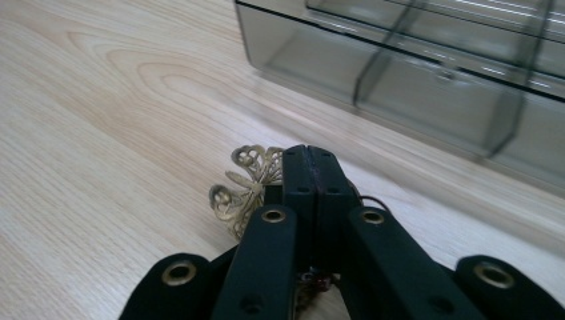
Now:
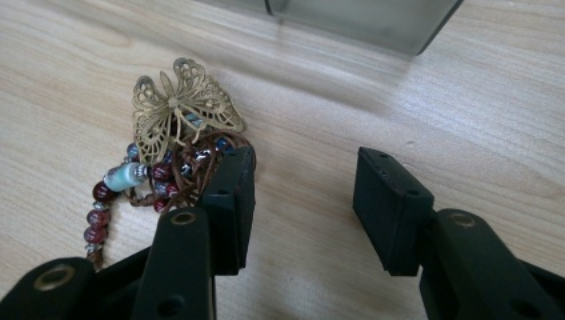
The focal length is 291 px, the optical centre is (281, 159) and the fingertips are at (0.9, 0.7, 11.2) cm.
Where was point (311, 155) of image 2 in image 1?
out of view
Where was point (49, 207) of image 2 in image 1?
out of view
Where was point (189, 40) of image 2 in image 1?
[381, 162]
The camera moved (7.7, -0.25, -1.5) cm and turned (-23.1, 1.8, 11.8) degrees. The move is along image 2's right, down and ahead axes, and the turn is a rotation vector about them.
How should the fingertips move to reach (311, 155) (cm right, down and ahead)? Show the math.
In image 1: out of view, so can't triangulate
Depth ≈ 12.0 cm
Right of the camera = (x − centre x) × depth / focal length = (311 − 281) × 12.0 / 291 = 1.2 cm
Down from the camera = (y − centre y) × depth / focal length = (155 − 159) × 12.0 / 291 = -0.2 cm
From the fingertips = (right, down, depth) − fingertips = (1.2, -0.2, 12.0) − (0.9, 0.7, 11.2) = (0.3, -0.9, 0.8) cm
If I closed now, would that point be between the fingertips? maybe
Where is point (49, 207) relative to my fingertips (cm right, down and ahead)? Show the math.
In image 1: out of view, so can't triangulate
Depth ≈ 13.0 cm
Right of the camera = (x − centre x) × depth / focal length = (49 − 281) × 13.0 / 291 = -10.4 cm
Down from the camera = (y − centre y) × depth / focal length = (207 − 159) × 13.0 / 291 = 2.1 cm
From the fingertips = (right, down, depth) − fingertips = (-10.4, 2.1, 13.0) − (0.9, 0.7, 11.2) = (-11.3, 1.4, 1.8) cm
If I closed now, would that point be between the fingertips? no
